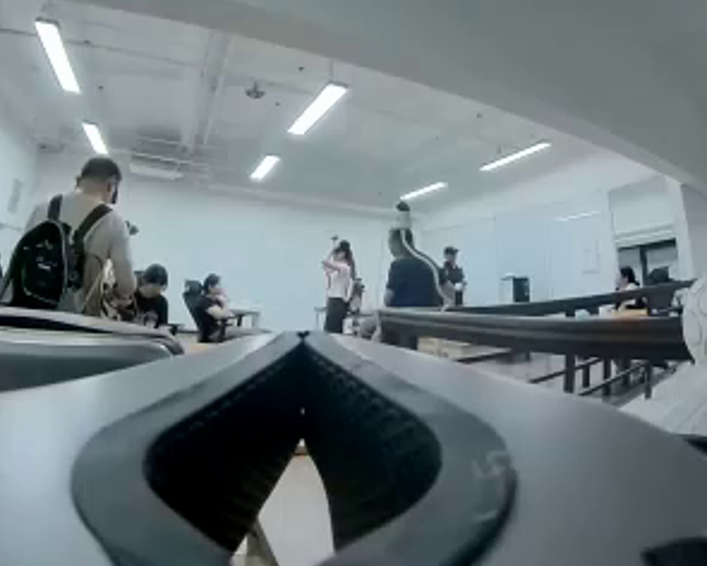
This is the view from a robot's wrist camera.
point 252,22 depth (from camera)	117.1 cm
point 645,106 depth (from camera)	248.6 cm
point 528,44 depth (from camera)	180.8 cm
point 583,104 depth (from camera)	207.9 cm
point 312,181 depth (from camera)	507.3 cm
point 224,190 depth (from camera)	483.8 cm
